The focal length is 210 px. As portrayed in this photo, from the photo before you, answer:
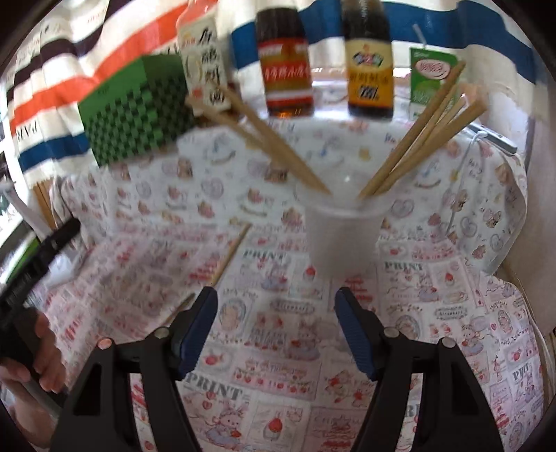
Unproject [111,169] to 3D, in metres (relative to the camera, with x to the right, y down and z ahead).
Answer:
(-0.294, -0.117, 0.282)

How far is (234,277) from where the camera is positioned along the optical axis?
0.241 meters

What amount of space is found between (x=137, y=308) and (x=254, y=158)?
0.775 feet

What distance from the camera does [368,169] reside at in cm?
22.4

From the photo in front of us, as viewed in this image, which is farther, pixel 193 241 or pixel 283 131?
pixel 193 241

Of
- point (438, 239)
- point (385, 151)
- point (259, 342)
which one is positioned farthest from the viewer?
point (438, 239)

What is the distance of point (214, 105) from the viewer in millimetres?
230

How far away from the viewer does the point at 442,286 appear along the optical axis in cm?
18.5

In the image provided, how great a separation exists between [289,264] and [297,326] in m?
0.082

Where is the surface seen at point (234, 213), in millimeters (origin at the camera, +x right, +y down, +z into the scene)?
(-63, -32, 308)

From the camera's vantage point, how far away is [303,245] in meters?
0.271

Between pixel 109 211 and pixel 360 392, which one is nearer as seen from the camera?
pixel 360 392

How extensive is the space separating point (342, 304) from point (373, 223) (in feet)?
0.317

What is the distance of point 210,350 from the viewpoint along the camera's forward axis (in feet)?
0.561

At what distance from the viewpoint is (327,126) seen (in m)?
0.206

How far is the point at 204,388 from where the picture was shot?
0.462 feet

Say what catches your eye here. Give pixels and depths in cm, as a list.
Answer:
- plastic cup [342, 236]: 18.3 cm

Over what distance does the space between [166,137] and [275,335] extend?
26.0cm
